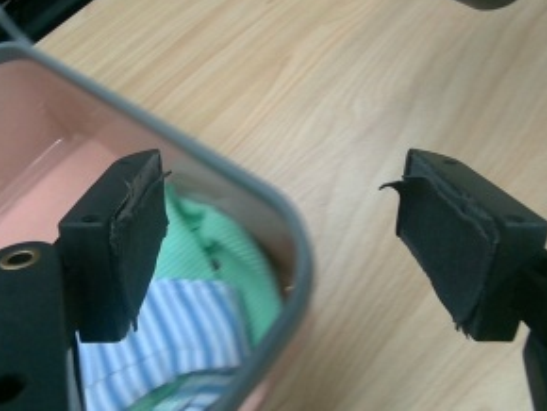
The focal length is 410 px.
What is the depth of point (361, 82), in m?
0.291
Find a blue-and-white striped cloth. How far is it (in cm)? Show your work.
Position in the image: (187, 340)
Opposite edges: (163, 279), (165, 383)
Size in the image = sqrt((165 - 163)^2 + (383 - 279)^2) = 104 px
True size ≈ 5.3 cm
Depth = focal length * true size / size in the image = 410 * 5.3 / 104 = 20.9 cm
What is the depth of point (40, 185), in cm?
30.6
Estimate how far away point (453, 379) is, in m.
0.188
